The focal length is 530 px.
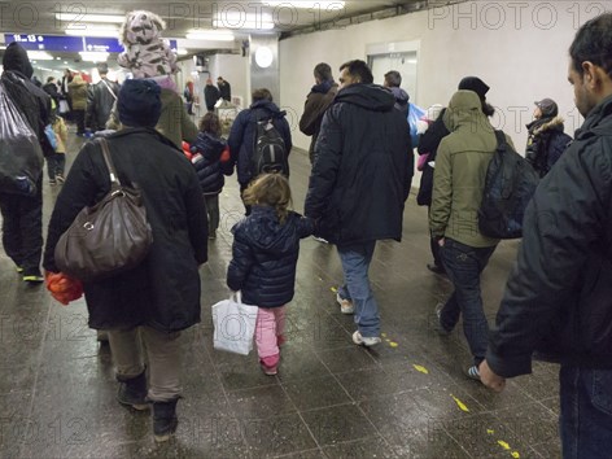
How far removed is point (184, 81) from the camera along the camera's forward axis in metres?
26.6

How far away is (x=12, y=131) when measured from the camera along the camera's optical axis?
12.0ft

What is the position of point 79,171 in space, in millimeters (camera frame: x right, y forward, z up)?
(-900, 2090, 229)

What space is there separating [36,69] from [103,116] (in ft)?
95.6

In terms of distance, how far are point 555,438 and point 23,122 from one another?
12.7 feet

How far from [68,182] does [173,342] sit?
0.83m

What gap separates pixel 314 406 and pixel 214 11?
369 inches

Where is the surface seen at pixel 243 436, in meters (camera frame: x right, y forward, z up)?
(-0.29, 2.46, -0.96)

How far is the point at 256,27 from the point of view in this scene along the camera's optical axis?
43.9 ft

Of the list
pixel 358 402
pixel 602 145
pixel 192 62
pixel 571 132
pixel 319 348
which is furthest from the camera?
pixel 192 62

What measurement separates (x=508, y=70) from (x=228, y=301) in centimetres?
535

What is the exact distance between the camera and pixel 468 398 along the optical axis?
2.82m

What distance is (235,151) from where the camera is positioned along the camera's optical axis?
443cm

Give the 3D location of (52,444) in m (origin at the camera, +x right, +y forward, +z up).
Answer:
(-1.14, 2.36, -0.96)

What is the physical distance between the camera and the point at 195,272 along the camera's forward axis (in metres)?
2.30

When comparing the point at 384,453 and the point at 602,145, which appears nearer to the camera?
the point at 602,145

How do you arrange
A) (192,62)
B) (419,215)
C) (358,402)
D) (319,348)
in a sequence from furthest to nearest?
(192,62) → (419,215) → (319,348) → (358,402)

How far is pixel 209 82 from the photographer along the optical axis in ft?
48.5

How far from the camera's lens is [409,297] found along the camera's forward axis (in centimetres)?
415

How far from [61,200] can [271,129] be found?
93.4 inches

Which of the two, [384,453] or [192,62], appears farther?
[192,62]

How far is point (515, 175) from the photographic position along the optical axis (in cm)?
270

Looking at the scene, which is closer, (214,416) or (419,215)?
(214,416)
